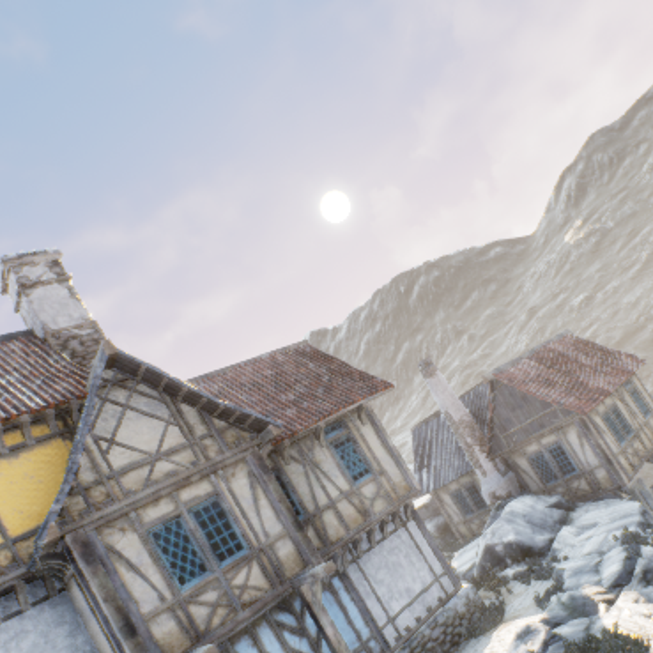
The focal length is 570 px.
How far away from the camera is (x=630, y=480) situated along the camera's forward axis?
1886 cm

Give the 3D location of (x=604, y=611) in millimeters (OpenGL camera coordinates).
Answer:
(5762, -5921, -10536)

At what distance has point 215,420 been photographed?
12552 millimetres

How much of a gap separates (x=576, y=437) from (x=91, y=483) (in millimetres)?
16409

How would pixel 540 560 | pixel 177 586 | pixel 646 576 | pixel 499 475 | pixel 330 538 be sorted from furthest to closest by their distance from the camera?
pixel 499 475
pixel 540 560
pixel 330 538
pixel 646 576
pixel 177 586

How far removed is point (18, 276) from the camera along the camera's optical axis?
51.8 ft

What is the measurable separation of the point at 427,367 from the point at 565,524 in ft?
28.0

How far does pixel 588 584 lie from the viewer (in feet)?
39.6

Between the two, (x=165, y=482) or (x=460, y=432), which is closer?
(x=165, y=482)

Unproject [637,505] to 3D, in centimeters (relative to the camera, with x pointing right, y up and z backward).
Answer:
(954, -549, -1590)

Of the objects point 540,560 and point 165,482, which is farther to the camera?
point 540,560

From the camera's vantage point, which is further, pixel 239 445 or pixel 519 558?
pixel 519 558

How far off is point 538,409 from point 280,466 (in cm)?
1130

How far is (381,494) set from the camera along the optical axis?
14.8 metres

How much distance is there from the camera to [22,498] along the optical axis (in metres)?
11.6

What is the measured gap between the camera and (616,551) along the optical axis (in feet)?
42.2

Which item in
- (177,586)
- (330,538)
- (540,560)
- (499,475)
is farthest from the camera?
(499,475)

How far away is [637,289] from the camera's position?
217 feet

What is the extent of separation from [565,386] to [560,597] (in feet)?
35.7

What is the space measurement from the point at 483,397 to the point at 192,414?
15988 millimetres

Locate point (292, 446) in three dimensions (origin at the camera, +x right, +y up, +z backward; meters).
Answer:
(-0.83, -3.18, -14.39)

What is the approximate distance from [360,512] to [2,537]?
7.78 m

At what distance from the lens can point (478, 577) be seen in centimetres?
1795
